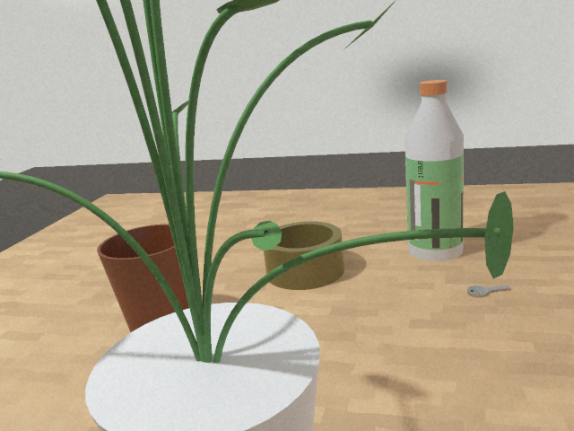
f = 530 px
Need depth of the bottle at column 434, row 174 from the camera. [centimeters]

60 centimetres.

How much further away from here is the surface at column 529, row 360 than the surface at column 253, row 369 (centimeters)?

16 centimetres.

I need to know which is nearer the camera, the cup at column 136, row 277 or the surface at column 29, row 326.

The cup at column 136, row 277.

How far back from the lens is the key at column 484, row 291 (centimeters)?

55 centimetres.

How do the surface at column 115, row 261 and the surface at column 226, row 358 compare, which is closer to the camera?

The surface at column 226, row 358.

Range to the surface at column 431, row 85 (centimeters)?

59 centimetres.

